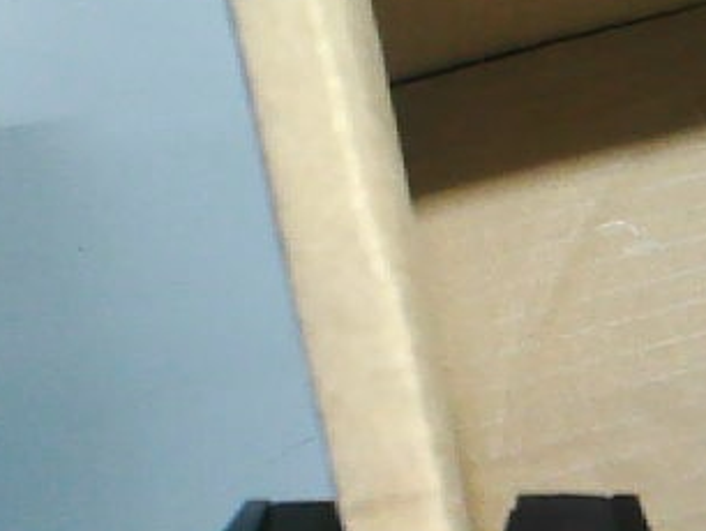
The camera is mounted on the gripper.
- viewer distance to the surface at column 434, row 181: 12in.
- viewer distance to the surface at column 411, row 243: 4in.
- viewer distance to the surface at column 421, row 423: 4in.
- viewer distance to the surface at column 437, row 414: 4in.
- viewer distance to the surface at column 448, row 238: 12in.
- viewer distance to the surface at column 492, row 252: 12in.
